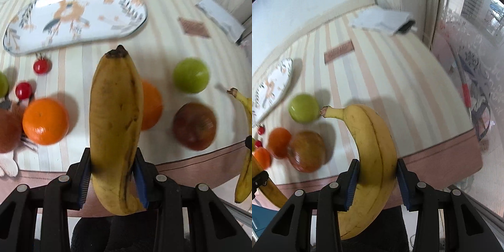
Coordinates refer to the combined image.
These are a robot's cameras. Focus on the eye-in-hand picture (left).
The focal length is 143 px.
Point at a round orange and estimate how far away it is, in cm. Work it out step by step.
Position in the image: (151, 107)
Endpoints: (152, 127), (153, 84)
Apparent size = √((153 − 152)² + (127 − 84)²) = 43 px
Actual size ≈ 5.1 cm
Distance = focal length × actual size / apparent size = 143 × 5.1 / 43 = 17.0 cm
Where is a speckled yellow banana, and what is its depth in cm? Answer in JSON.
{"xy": [116, 123], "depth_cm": 7.8}
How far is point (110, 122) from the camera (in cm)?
7.8
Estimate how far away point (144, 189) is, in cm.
7.0
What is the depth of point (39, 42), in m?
0.211
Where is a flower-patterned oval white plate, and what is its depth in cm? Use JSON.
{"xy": [75, 19], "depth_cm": 21.9}
